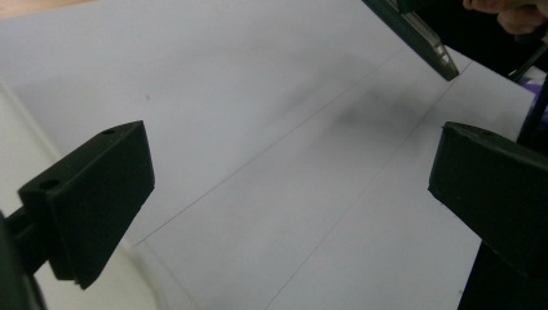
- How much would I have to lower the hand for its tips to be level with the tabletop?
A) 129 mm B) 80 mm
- A)
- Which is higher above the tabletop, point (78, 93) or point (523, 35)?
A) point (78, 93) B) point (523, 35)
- B)
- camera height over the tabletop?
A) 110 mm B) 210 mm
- B)
